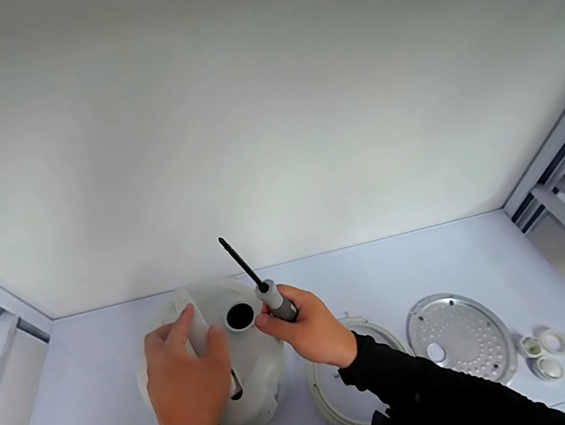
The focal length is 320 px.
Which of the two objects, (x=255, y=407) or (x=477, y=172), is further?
(x=477, y=172)

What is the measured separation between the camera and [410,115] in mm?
840

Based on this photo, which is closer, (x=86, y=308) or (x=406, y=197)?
(x=86, y=308)

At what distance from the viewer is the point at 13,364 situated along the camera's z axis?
25.84 inches

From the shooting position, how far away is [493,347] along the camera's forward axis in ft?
2.005

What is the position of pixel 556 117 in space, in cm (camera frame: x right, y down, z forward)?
(54.1, -18.7, 63.8)

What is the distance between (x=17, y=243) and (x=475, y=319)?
0.898m

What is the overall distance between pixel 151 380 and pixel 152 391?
0.038 ft

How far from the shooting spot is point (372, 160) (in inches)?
37.25

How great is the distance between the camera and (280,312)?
42.4 centimetres

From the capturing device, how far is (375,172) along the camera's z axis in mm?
949

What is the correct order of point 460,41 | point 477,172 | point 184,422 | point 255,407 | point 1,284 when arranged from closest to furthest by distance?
point 184,422 < point 255,407 < point 1,284 < point 460,41 < point 477,172

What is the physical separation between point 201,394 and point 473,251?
73.2 cm

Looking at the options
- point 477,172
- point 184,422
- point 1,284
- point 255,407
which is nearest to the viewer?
point 184,422

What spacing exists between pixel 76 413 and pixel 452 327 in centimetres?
78.1

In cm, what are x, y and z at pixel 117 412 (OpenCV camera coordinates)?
(-35.3, 42.8, 69.4)

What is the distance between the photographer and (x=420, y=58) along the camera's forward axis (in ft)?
2.545

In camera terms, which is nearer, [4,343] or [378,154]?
[4,343]

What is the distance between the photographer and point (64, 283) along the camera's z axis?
684 millimetres

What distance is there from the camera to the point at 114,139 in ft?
2.327

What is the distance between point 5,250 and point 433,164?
966 millimetres

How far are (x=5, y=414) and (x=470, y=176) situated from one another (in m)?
1.125

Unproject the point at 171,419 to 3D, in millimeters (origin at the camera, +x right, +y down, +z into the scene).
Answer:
(-114, 212, 332)
